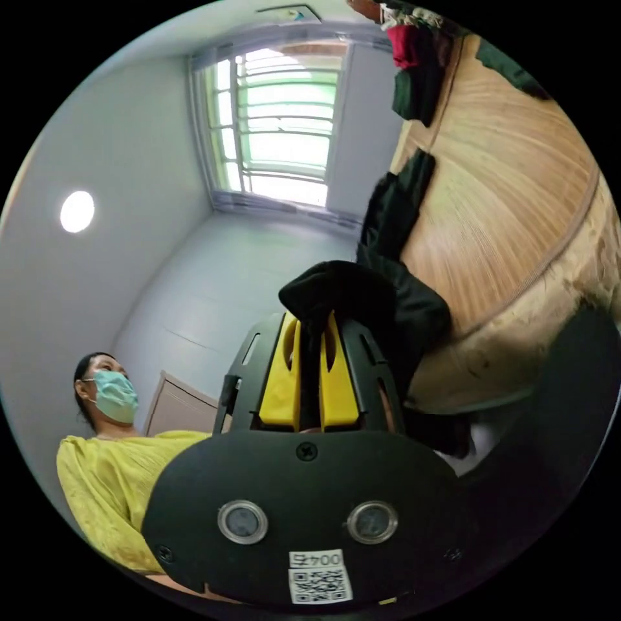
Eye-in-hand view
How far does the spot at pixel <180, 277> lie from the point of view of this shot? Use meters. No need to be exact. Tell me briefly.
=> Roughly 2.0 m.
For this image, determine the depth of the spot at pixel <239, 328>. Use meters. No need to be exact. Tell me briefly.
=> 1.7 m or so.
What distance is the spot at pixel <215, 366> from the camera at? Use meters. No need to be exact. Tell me briefly.
=> Roughly 1.5 m.
How far does the spot at pixel <246, 287> sit from the spot at pixel <175, 413>? Use meters. No need to be exact. Tell me briefly.
=> It's about 1.5 m.
Which is nearer to us in this shot, the spot at pixel <246, 287> or the spot at pixel <230, 337>? Tell me briefly.
=> It looks like the spot at pixel <230, 337> is nearer.
Find the distance between the spot at pixel <199, 340> and the camera. Use meters. No need to be exact. Tell me briefly.
=> The spot at pixel <199, 340> sits about 1.6 m away.
Tell me the distance from the viewpoint to the spot at pixel <175, 413>. Use meters. No need to be exact. Tell me briefly.
=> That's 1.2 m.
Checking: how far is the spot at pixel <199, 340> from the spot at pixel <215, 366>? Use meters. No need to be exact. Tell me briefly.
=> Around 0.3 m.
